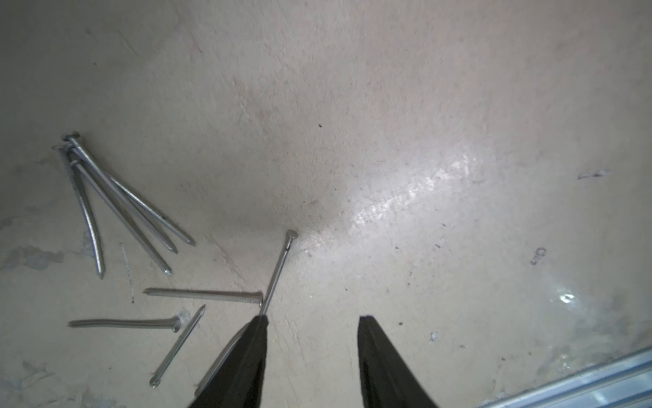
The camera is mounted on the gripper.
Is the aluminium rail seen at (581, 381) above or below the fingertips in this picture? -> Below.
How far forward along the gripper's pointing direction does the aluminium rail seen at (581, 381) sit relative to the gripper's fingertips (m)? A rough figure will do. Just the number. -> 0.03
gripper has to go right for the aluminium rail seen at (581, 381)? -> Yep.
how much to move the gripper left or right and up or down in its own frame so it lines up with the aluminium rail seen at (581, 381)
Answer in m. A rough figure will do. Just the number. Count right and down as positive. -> 0.20, 0.10
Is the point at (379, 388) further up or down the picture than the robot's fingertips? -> Down.
